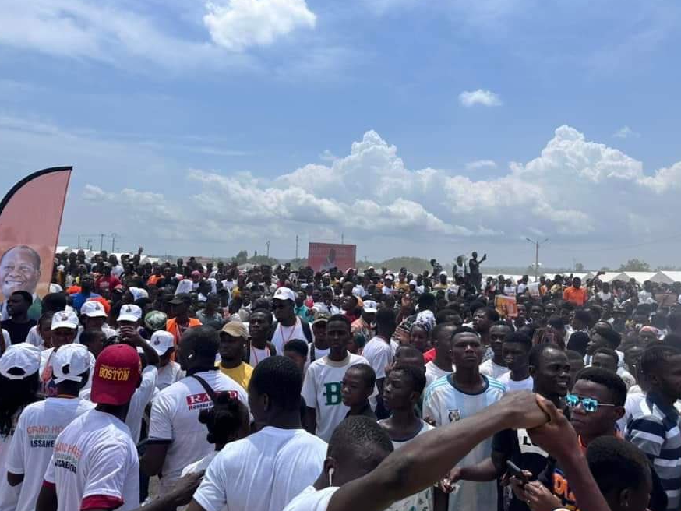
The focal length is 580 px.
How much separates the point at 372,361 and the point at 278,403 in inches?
149

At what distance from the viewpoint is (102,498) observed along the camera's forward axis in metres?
2.68

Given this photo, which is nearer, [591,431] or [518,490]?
[518,490]

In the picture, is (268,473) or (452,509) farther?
(452,509)

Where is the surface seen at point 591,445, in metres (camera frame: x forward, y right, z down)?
(2.62, 1.12, 0.85)

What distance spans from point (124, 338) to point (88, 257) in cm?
2042

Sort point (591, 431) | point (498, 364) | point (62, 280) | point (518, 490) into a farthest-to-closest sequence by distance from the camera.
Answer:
point (62, 280), point (498, 364), point (591, 431), point (518, 490)

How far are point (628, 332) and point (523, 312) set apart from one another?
2101 millimetres

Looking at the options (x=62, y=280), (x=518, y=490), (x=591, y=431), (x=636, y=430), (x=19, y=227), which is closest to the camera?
(x=518, y=490)

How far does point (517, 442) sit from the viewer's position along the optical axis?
367 centimetres

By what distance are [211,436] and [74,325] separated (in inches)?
122

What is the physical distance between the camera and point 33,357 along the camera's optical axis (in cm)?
353

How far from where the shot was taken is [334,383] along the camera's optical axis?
17.2 ft

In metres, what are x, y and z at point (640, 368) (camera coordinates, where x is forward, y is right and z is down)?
(4.59, 2.35, 0.89)

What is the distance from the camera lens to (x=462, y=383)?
4.52 m

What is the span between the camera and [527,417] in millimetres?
1684

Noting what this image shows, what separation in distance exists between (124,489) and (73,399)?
0.75 meters

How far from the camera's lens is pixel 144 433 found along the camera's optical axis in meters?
4.84

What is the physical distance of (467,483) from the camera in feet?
13.7

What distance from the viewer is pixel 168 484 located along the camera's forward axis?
3.77 metres

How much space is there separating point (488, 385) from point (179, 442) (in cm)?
233

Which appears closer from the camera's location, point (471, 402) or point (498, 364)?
point (471, 402)

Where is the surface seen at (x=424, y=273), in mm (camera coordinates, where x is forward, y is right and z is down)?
(20312, 2912, 640)
